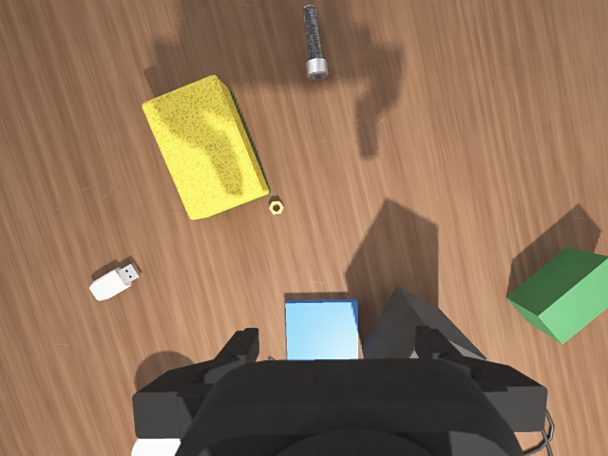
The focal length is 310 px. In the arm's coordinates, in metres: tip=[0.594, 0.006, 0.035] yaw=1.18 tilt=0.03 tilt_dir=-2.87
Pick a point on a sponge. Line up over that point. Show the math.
Sponge: pixel (206, 147)
Where the gripper would land: (335, 278)
Error right in the image ≈ -0.087 m
Error up in the image ≈ 0.101 m
Image right, in the arm's axes = (cos(yaw), sin(yaw)) = (cos(1.18), sin(1.18)) = (0.381, 0.925)
Image up, in the arm's axes = (-sin(yaw), cos(yaw)) = (-0.925, 0.381)
Move = error right × image right + error up × image up = -0.087 × (0.381, 0.925) + 0.101 × (-0.925, 0.381) = (-0.127, -0.042) m
Target = tip + move = (0.594, 0.006) + (-0.127, -0.042) = (0.467, -0.036) m
Distance to move = √((-0.127)² + (-0.042)²) = 0.134 m
Lined up to begin with (within 0.02 m)? 0.134 ≥ 0.02, so no
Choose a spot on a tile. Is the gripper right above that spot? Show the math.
Tile: pixel (322, 329)
Where the gripper would land: (335, 278)
Error right in the image ≈ -0.010 m
Error up in the image ≈ -0.039 m
Image right, in the arm's axes = (cos(yaw), sin(yaw)) = (cos(1.18), sin(1.18)) = (0.381, 0.925)
Image up, in the arm's axes = (-sin(yaw), cos(yaw)) = (-0.925, 0.381)
Move = error right × image right + error up × image up = -0.010 × (0.381, 0.925) + (-0.039) × (-0.925, 0.381) = (0.032, -0.024) m
Target = tip + move = (0.594, 0.006) + (0.032, -0.024) = (0.626, -0.018) m
Distance to move = √(0.032² + (-0.024)²) = 0.040 m
Lined up (within 0.02 m)? 0.040 ≥ 0.02, so no
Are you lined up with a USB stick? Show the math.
USB stick: pixel (114, 281)
Where the gripper would land: (335, 278)
Error right in the image ≈ -0.174 m
Error up in the image ≈ 0.002 m
Image right, in the arm's axes = (cos(yaw), sin(yaw)) = (cos(1.18), sin(1.18)) = (0.381, 0.925)
Image up, in the arm's axes = (-sin(yaw), cos(yaw)) = (-0.925, 0.381)
Move = error right × image right + error up × image up = -0.174 × (0.381, 0.925) + 0.002 × (-0.925, 0.381) = (-0.068, -0.160) m
Target = tip + move = (0.594, 0.006) + (-0.068, -0.160) = (0.526, -0.154) m
Distance to move = √((-0.068)² + (-0.160)²) = 0.174 m
Lined up (within 0.02 m)? 0.174 ≥ 0.02, so no
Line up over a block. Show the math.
Block: pixel (569, 293)
Where the gripper would land: (335, 278)
Error right in the image ≈ 0.162 m
Error up in the image ≈ 0.000 m
Image right, in the arm's axes = (cos(yaw), sin(yaw)) = (cos(1.18), sin(1.18)) = (0.381, 0.925)
Image up, in the arm's axes = (-sin(yaw), cos(yaw)) = (-0.925, 0.381)
Move = error right × image right + error up × image up = 0.162 × (0.381, 0.925) + 0.000 × (-0.925, 0.381) = (0.062, 0.150) m
Target = tip + move = (0.594, 0.006) + (0.062, 0.150) = (0.656, 0.156) m
Distance to move = √(0.062² + 0.150²) = 0.162 m
Lined up to begin with (within 0.02 m)? 0.162 ≥ 0.02, so no
